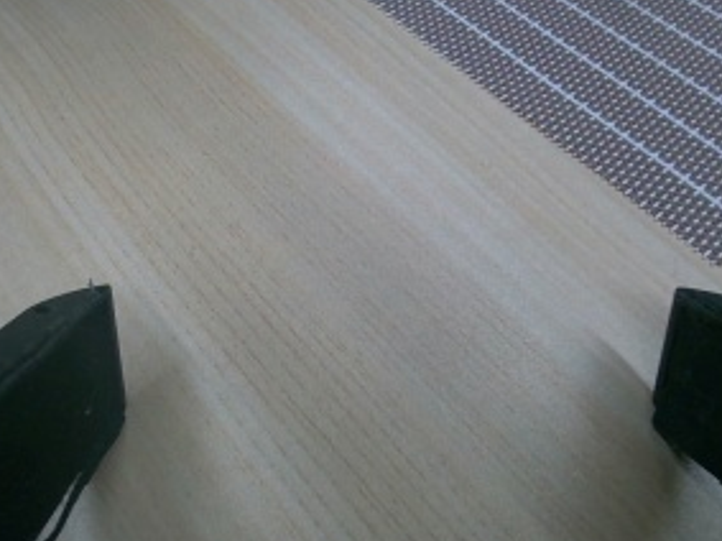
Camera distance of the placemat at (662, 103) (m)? 0.130 m
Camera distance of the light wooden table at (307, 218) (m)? 0.113 m
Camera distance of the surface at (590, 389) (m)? 0.100 m
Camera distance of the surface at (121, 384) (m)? 0.088 m
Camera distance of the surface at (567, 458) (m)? 0.094 m
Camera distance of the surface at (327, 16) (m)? 0.140 m
